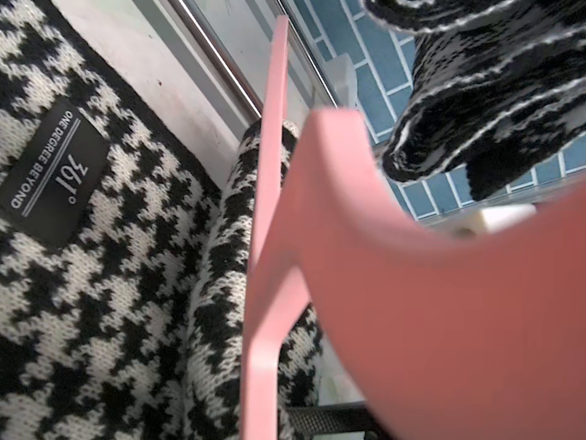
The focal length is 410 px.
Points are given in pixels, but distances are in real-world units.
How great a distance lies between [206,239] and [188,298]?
0.036 metres

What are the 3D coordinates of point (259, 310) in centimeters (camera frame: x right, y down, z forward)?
(-0.8, 1.9, 9.2)

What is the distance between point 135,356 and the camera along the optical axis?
0.579ft

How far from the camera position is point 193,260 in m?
0.223

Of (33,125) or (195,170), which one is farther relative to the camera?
(195,170)

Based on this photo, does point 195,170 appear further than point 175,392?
Yes

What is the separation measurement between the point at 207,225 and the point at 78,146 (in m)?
0.085

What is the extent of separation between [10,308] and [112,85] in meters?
0.111

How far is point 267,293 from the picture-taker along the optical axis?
0.090m

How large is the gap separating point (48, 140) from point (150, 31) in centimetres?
10.4

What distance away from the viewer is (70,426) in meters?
0.145

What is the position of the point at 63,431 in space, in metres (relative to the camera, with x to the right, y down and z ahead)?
(-0.083, 0.072, 0.143)

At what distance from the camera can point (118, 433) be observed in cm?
16.1

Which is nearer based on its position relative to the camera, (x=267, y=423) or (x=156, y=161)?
(x=267, y=423)

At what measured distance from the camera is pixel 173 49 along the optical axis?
0.251 meters

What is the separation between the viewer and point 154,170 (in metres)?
0.212

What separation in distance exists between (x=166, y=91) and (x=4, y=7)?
89 millimetres

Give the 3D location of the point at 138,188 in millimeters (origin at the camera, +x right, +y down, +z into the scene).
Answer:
(-78, -14, 199)

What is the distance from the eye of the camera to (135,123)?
208mm

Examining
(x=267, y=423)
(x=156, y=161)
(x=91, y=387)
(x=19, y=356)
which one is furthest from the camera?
(x=156, y=161)

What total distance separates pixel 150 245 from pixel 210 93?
0.120 m

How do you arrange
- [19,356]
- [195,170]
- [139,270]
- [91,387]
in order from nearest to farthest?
[19,356], [91,387], [139,270], [195,170]

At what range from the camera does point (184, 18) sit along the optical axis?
0.885 ft
